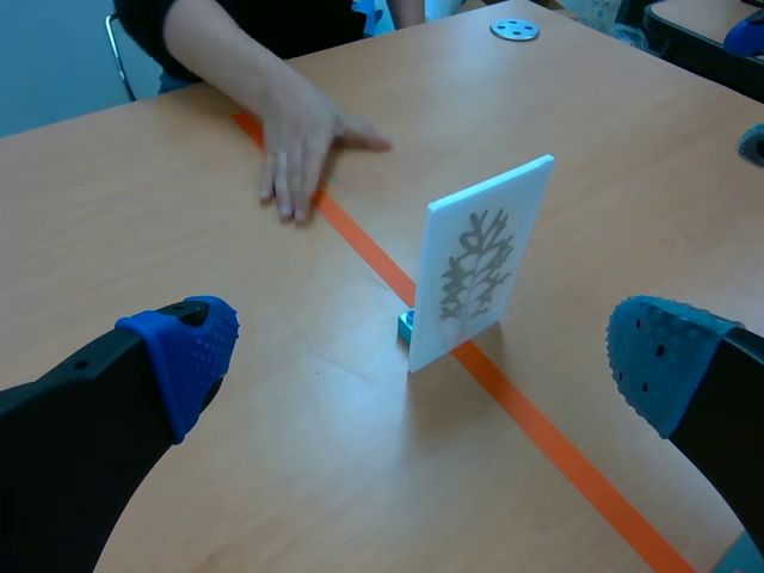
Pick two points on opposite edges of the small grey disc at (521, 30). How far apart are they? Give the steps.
Actual size ≈ 7.7 cm
Opposite edges: (491, 30), (538, 30)
Size in pixels = 538 − 491 = 47 px
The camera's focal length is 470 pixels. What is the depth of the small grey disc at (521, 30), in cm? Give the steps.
Depth = focal length × actual size / size in pixels = 470 × 7.7 / 47 = 77.0 cm
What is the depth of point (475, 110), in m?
0.58
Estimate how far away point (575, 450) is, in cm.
31.3
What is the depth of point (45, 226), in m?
0.43
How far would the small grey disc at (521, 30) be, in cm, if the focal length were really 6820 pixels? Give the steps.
Depth = focal length × actual size / size in pixels = 6820 × 7.7 / 47 = 1117.3 cm
